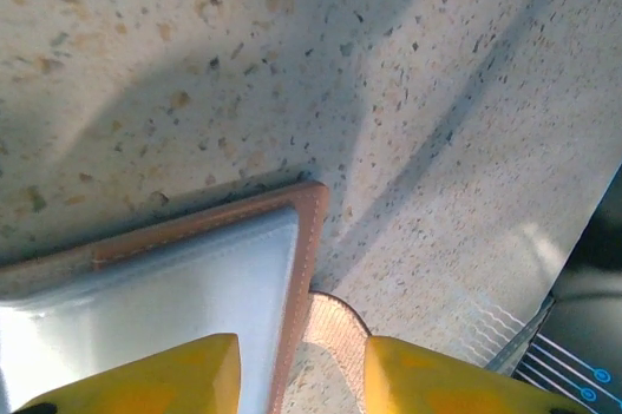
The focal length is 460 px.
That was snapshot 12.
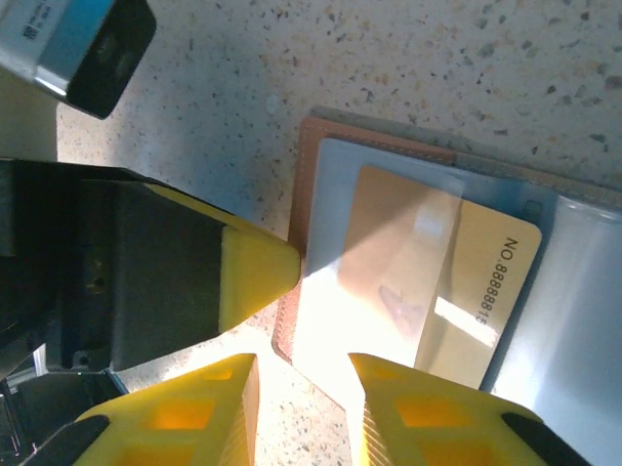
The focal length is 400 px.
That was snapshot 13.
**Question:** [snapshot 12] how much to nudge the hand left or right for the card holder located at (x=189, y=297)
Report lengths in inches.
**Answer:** 0.9 inches to the left

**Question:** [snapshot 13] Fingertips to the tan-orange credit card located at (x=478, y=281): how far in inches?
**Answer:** 2.1 inches

